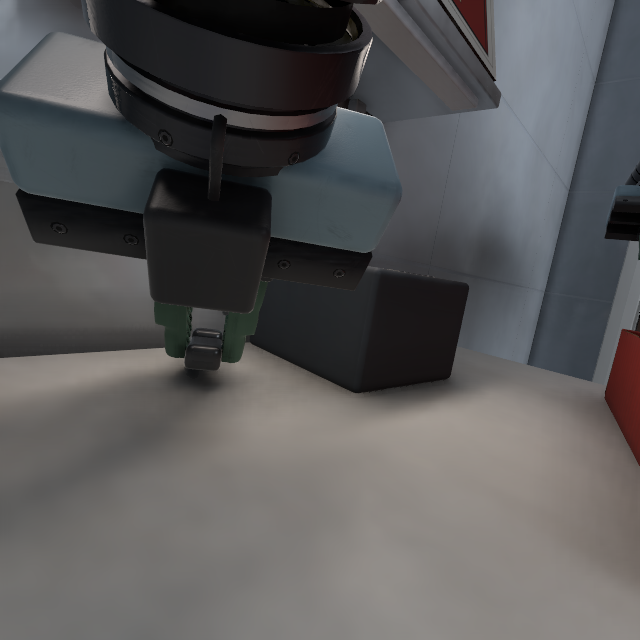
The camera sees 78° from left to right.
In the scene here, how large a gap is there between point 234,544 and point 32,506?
0.174ft

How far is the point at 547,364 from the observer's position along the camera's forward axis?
1.199m

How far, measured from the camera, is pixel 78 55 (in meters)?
0.112

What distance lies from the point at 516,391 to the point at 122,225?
0.946ft

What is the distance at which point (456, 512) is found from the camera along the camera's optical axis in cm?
12.8

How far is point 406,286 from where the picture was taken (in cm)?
23.8

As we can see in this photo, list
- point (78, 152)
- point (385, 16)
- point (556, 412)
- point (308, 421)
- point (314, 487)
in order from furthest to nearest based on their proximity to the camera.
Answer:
point (556, 412) > point (385, 16) > point (308, 421) > point (314, 487) > point (78, 152)

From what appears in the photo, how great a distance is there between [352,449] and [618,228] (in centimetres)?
48.8

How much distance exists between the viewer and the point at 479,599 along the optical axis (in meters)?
0.094

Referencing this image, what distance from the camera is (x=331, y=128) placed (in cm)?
11.4

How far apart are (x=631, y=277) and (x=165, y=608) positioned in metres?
1.212

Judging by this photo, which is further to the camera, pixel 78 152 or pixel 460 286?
pixel 460 286

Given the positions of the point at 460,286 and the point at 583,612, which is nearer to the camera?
the point at 583,612

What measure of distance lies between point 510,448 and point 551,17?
92.6 cm

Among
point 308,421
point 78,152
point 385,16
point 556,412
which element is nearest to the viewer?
point 78,152

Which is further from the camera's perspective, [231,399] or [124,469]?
[231,399]

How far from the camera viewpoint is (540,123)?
83.7 cm

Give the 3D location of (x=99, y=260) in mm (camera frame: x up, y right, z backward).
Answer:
(38, -141, -251)

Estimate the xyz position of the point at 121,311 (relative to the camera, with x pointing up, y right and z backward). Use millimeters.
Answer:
(6, -136, -268)

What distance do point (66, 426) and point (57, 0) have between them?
0.735 ft

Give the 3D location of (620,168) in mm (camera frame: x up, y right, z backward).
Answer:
(417, 827, -1081)

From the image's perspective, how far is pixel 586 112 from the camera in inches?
43.94

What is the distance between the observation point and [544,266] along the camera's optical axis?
3.715 ft
